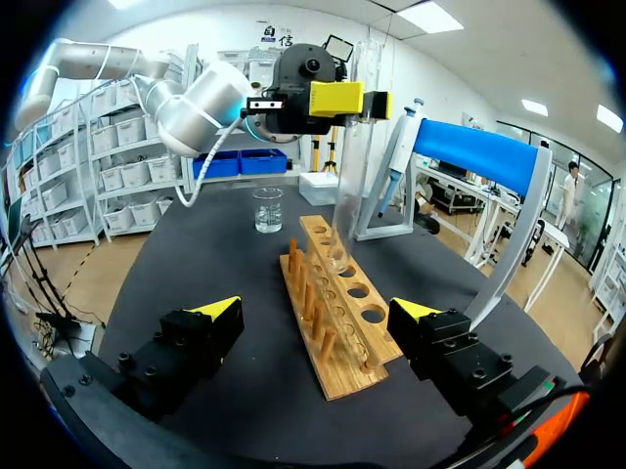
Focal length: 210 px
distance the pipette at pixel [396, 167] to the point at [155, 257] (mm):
480
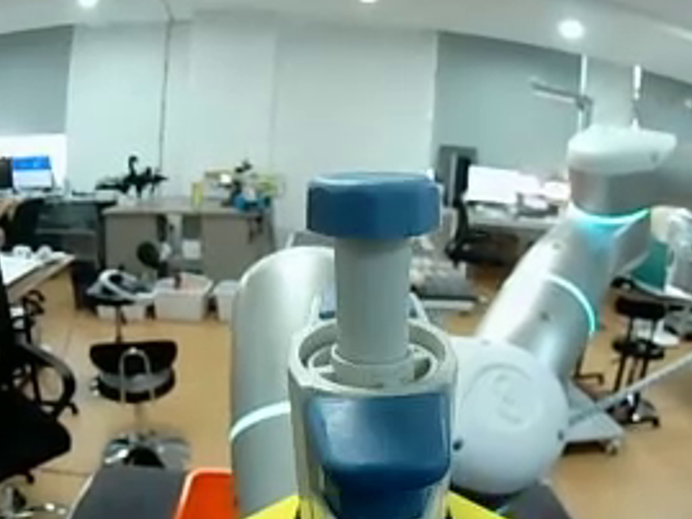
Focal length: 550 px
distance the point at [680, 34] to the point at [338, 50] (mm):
3171
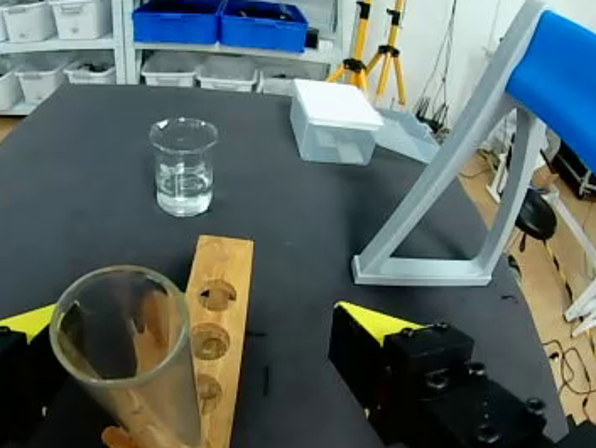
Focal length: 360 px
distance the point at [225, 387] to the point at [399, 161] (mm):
432
